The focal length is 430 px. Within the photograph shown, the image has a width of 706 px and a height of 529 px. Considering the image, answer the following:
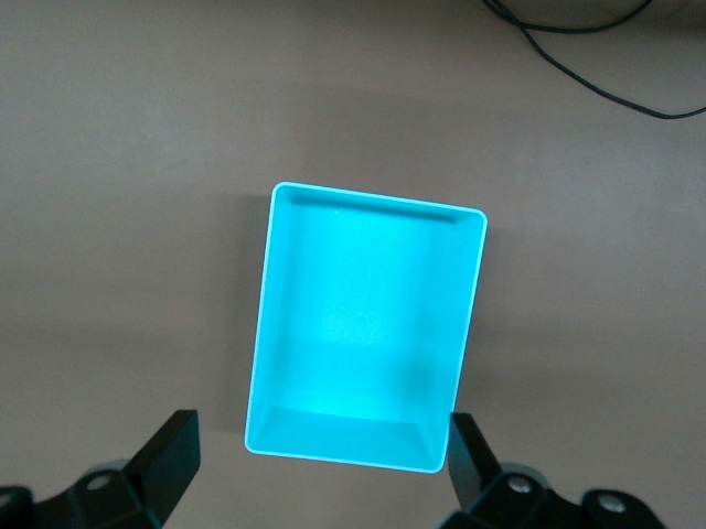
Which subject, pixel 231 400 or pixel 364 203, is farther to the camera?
pixel 231 400

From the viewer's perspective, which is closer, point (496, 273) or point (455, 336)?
point (455, 336)

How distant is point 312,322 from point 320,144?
0.775 ft

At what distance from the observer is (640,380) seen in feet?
1.972

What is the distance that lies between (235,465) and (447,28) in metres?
0.658

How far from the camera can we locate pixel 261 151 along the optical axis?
55.5 cm

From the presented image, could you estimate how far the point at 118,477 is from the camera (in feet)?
0.354

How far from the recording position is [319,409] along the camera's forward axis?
596 millimetres

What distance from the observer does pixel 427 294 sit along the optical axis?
58.1 cm

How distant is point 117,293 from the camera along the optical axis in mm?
572

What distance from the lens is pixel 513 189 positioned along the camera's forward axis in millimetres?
567

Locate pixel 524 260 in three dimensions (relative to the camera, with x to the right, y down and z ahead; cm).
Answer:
(22.9, -0.8, 57.8)

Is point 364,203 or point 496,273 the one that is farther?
point 496,273

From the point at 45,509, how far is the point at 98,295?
0.542 meters

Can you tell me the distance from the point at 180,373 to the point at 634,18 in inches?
30.02

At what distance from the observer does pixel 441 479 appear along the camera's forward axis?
61.1 cm

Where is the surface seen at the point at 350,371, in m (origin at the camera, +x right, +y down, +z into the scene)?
(-0.008, 0.146, 0.591)

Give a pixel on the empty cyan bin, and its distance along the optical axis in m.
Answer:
[364,441], 0.542 m
